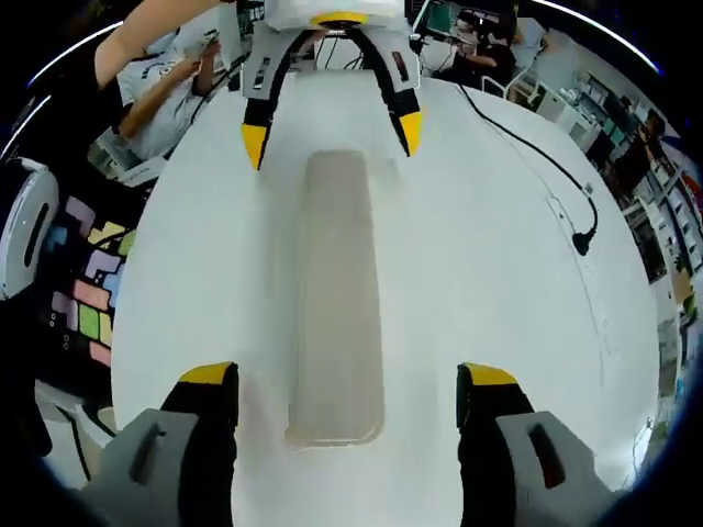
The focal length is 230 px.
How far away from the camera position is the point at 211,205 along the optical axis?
0.208 m

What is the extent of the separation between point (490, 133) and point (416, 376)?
0.421m

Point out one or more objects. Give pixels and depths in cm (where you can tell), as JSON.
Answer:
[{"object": "cutlery case", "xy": [337, 296], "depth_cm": 16.9}, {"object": "black cable", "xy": [527, 144]}, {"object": "white table", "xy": [484, 254], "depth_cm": 19.8}]

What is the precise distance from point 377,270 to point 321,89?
381mm

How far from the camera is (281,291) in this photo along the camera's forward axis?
6.79 inches

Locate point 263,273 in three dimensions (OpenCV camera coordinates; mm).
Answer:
(-69, 9, 178)

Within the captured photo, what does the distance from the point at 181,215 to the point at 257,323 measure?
15.5cm

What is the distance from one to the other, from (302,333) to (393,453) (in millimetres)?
113

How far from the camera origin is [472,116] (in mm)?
345

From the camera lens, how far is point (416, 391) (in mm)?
144

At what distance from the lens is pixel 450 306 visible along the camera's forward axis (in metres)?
0.174

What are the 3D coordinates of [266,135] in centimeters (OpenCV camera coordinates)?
(-7.1, -10.9, 16.9)

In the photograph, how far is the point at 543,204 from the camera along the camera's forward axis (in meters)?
0.245

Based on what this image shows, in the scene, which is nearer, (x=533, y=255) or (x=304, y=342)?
(x=304, y=342)

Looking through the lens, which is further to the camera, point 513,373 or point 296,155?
point 296,155

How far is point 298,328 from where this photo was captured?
0.159 metres

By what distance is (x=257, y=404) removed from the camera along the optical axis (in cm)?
13.2

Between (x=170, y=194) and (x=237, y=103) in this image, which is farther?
(x=237, y=103)
